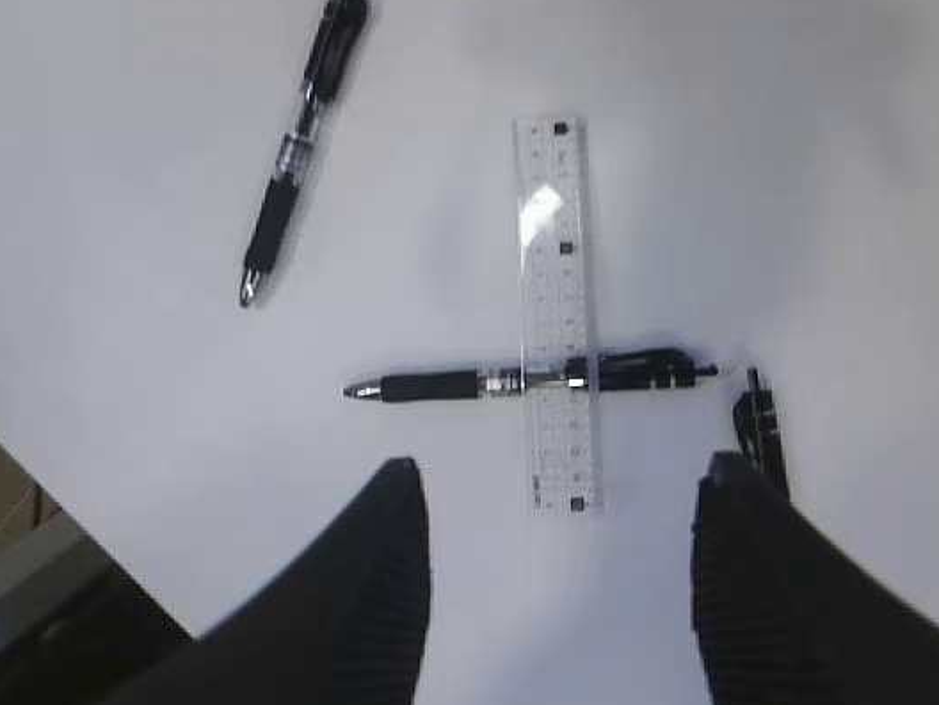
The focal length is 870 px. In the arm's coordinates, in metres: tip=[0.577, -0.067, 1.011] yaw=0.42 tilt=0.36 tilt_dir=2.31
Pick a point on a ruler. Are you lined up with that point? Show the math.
Ruler: pixel (557, 314)
Where the gripper would land: (612, 312)
Error right in the picture ≈ -0.022 m
Error up in the picture ≈ 0.000 m
Picture right, in the arm's axes = (cos(yaw), sin(yaw)) = (cos(0.42), sin(0.42)) = (0.913, 0.408)
Picture up, in the arm's axes = (-sin(yaw), cos(yaw)) = (-0.408, 0.913)
Move = error right * picture right + error up * picture up = -0.022 * (0.913, 0.408) + 0.000 * (-0.408, 0.913) = (-0.020, -0.009) m
Goal = tip + move = (0.577, -0.067) + (-0.020, -0.009) = (0.557, -0.076) m
Distance to move = sqrt((-0.020)^2 + (-0.009)^2) = 0.022 m
Lined up (within 0.02 m)? 0.022 >= 0.02, so no
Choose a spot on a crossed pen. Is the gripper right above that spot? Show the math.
Crossed pen: pixel (525, 380)
Where the gripper would land: (612, 312)
Error right in the picture ≈ -0.034 m
Error up in the picture ≈ -0.025 m
Picture right, in the arm's axes = (cos(yaw), sin(yaw)) = (cos(0.42), sin(0.42)) = (0.913, 0.408)
Picture up, in the arm's axes = (-sin(yaw), cos(yaw)) = (-0.408, 0.913)
Move = error right * picture right + error up * picture up = -0.034 * (0.913, 0.408) + (-0.025) * (-0.408, 0.913) = (-0.021, -0.037) m
Goal = tip + move = (0.577, -0.067) + (-0.021, -0.037) = (0.556, -0.104) m
Distance to move = sqrt((-0.021)^2 + (-0.037)^2) = 0.043 m
Lined up (within 0.02 m)? 0.043 >= 0.02, so no
